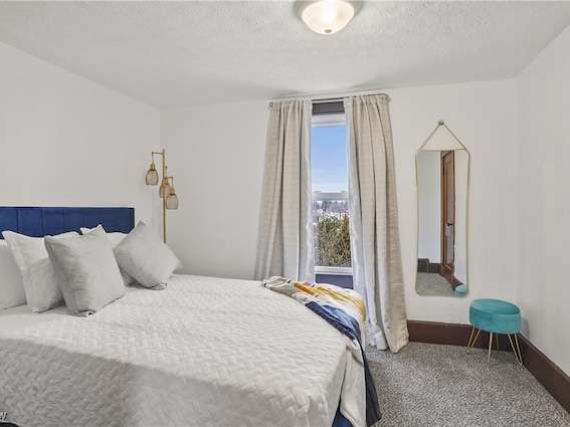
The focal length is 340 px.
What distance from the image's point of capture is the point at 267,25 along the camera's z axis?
2095 millimetres

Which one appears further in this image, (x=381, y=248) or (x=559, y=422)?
(x=381, y=248)

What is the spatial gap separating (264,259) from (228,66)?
72.7 inches

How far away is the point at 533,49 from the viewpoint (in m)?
2.50

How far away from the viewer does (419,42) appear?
7.76 ft

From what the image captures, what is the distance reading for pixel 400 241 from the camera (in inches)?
130

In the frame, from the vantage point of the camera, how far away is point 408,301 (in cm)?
331

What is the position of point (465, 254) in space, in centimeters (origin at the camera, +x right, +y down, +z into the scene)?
(167, 38, 318)

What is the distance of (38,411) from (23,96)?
83.2 inches

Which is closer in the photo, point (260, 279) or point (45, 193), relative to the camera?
point (45, 193)

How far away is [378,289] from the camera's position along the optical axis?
10.7ft

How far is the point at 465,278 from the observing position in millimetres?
3191

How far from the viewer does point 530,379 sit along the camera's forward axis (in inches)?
101

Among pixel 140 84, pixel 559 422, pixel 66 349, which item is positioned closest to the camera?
pixel 66 349

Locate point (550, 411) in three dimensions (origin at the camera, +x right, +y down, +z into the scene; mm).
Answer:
(1644, 1229, 2160)

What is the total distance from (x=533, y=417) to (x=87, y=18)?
3.61m

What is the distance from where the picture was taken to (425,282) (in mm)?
3282

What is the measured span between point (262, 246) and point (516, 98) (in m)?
2.66

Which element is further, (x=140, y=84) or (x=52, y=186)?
(x=140, y=84)

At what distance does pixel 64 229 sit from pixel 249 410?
2.29 metres

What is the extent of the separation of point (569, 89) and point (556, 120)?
222mm

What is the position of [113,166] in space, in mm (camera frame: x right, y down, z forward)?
(-1693, -465, 3260)

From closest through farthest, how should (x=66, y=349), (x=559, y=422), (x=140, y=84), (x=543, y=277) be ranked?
(x=66, y=349) < (x=559, y=422) < (x=543, y=277) < (x=140, y=84)
